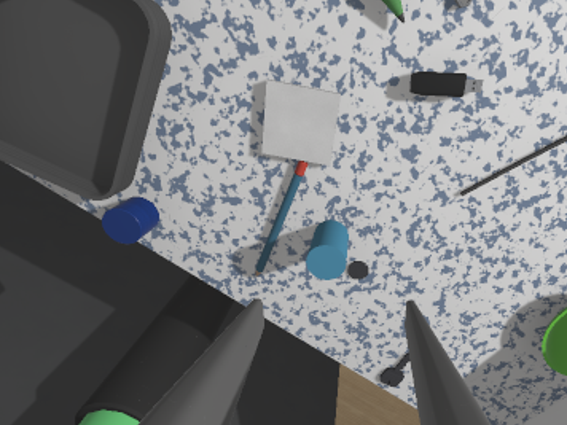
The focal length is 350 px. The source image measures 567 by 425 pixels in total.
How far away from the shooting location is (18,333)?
1.914 feet

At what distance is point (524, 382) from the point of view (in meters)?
0.312

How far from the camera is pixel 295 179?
0.279 m

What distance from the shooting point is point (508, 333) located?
295mm

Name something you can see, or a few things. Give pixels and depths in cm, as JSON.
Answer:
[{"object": "plug", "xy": [443, 83], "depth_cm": 22.5}, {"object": "pen", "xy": [281, 215], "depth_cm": 29.4}, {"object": "coin", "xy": [357, 269], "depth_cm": 30.3}, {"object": "cylinder", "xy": [328, 250], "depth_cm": 25.3}, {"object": "tile", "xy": [300, 121], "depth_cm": 26.2}]

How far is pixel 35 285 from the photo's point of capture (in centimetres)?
65.4

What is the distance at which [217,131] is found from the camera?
0.287m

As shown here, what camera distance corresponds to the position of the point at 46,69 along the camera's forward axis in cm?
29.6
